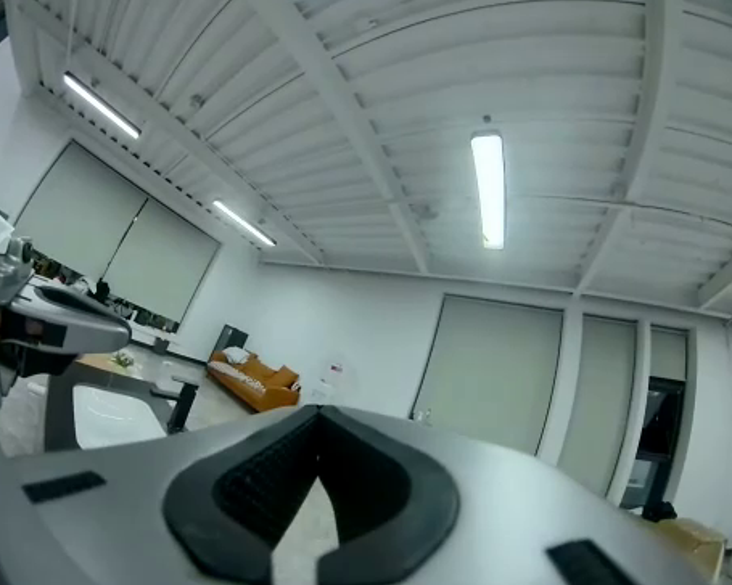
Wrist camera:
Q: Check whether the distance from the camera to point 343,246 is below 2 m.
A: nope
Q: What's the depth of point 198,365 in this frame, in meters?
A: approximately 4.05 m
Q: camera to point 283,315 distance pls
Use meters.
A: approximately 4.35 m
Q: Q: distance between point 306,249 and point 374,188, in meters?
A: approximately 1.91 m
